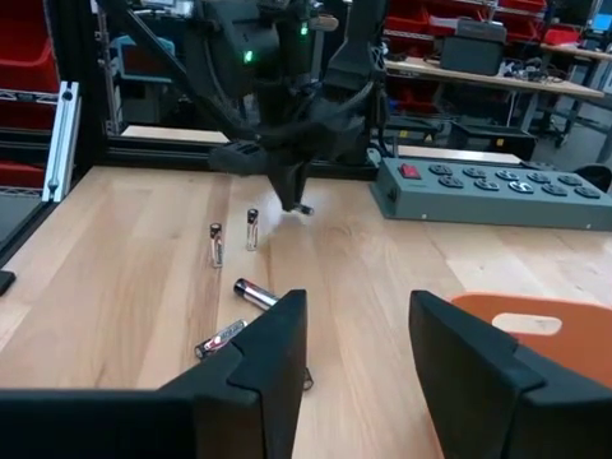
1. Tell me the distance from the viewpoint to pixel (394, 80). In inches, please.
About 126.2 inches
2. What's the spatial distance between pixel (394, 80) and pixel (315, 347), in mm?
About 3227 millimeters
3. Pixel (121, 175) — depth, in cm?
About 53.9 centimeters
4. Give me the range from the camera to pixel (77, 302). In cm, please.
About 32.9 centimeters
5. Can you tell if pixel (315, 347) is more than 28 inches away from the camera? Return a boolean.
False
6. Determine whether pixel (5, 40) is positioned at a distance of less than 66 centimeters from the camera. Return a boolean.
False
